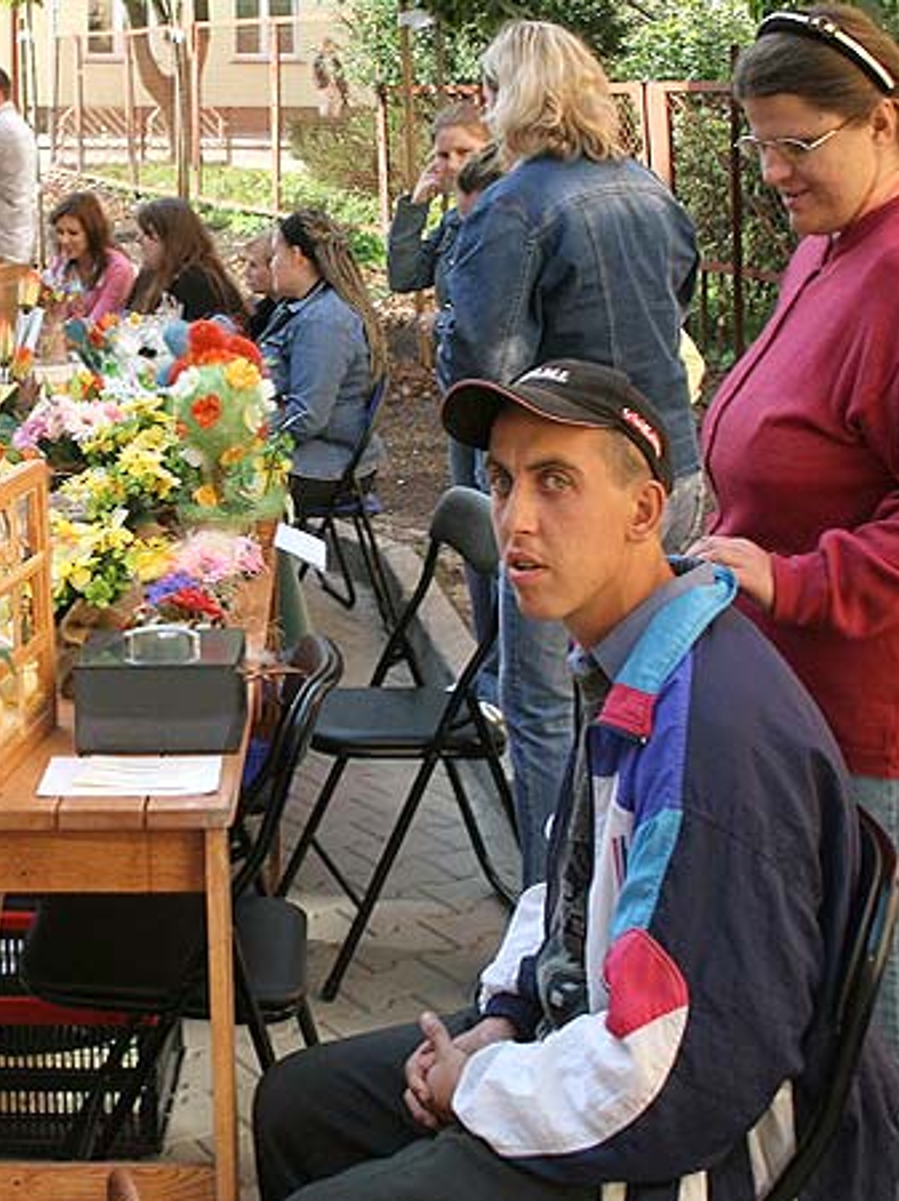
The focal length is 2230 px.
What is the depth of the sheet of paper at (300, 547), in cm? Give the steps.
Edges: (276, 530), (327, 560)
Physical span ≈ 13.3 cm
Span in pixels = √((327 − 276)² + (560 − 530)²) = 59 px
Depth = focal length × physical span ÷ span in pixels = 2230 × 13.3 ÷ 59 = 502.7 cm
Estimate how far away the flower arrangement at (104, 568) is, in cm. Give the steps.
Edges: (52, 553), (169, 553)
Physical span ≈ 21.6 cm
Span in pixels = 169 − 52 = 117 px
Depth = focal length × physical span ÷ span in pixels = 2230 × 21.6 ÷ 117 = 411.7 cm
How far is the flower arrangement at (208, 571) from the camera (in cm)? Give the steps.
Edges: (142, 566), (264, 566)
Physical span ≈ 23.9 cm
Span in pixels = 264 − 142 = 122 px
Depth = focal length × physical span ÷ span in pixels = 2230 × 23.9 ÷ 122 = 436.9 cm
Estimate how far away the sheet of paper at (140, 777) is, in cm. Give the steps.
Edges: (41, 776), (221, 776)
Physical span ≈ 27.4 cm
Span in pixels = 221 − 41 = 180 px
Depth = focal length × physical span ÷ span in pixels = 2230 × 27.4 ÷ 180 = 339.5 cm
